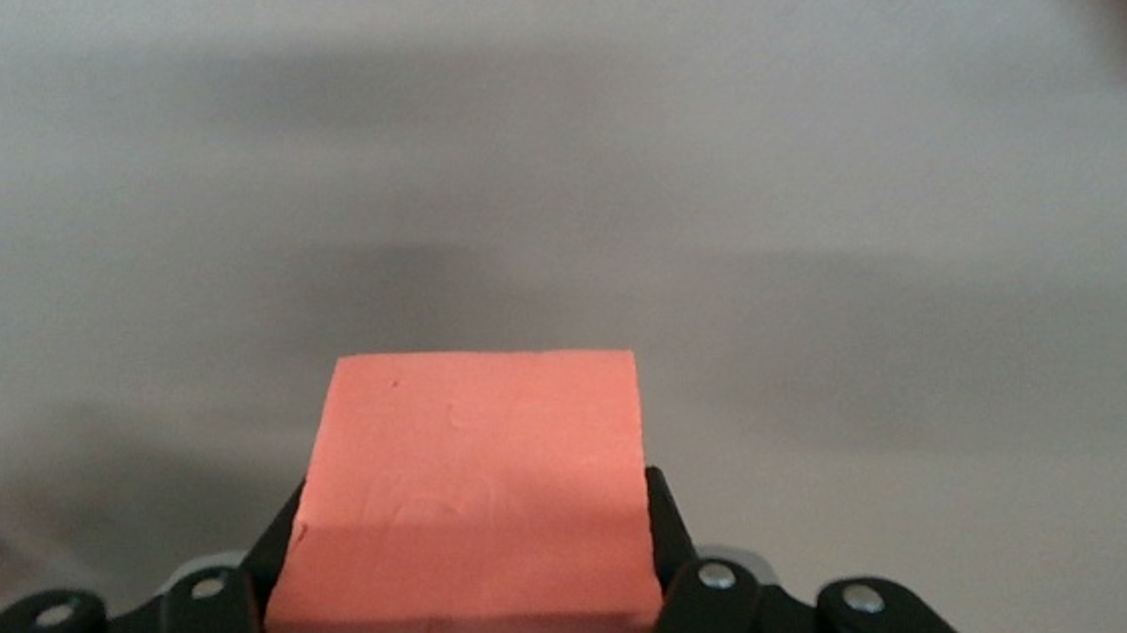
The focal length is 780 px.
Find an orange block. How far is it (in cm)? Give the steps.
Location: (472, 548)
Edges: (294, 522), (646, 522)
Size in the image = 646 - 294 = 352 px
Actual size ≈ 6.0 cm
Depth = focal length * actual size / size in the image = 780 * 6.0 / 352 = 13.3 cm
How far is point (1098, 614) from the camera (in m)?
0.316
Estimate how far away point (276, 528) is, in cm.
13.1
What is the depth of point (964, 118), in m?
0.263
